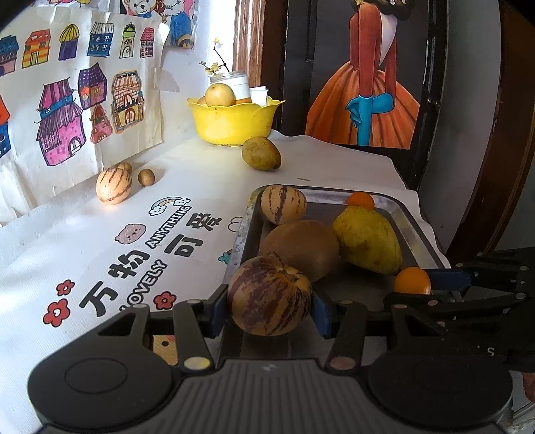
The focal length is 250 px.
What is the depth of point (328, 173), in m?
0.411
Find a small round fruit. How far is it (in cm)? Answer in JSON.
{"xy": [411, 280], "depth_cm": 16.2}
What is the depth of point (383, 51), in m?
0.705
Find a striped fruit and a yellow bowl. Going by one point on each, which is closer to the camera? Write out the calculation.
Striped fruit: at (270, 295), depth ≈ 12.1 cm
Yellow bowl: at (231, 125), depth ≈ 44.2 cm
Depths: 12.1 < 44.2
Closer: striped fruit
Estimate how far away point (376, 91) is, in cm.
80.6
